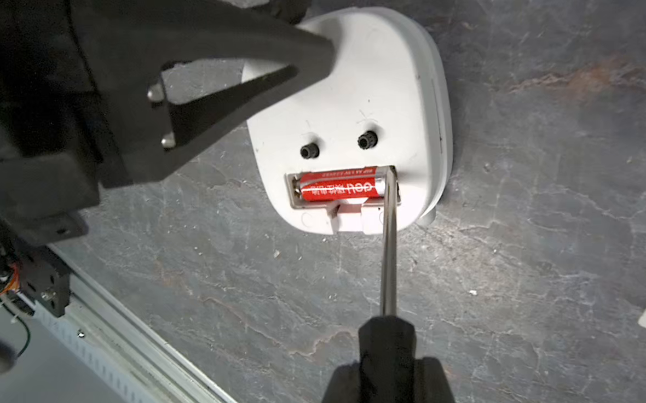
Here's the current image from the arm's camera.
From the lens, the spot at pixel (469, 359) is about 20.4 cm away.
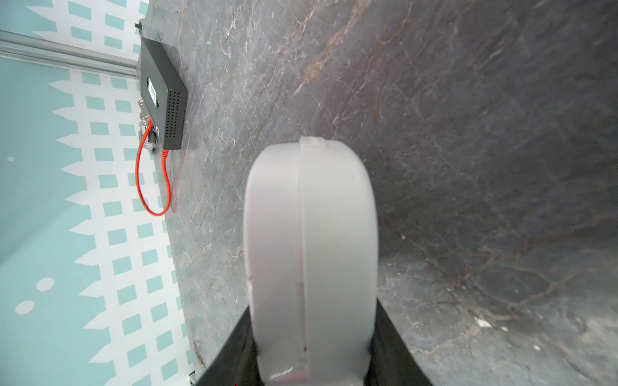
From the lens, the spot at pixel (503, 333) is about 9.6 cm away.
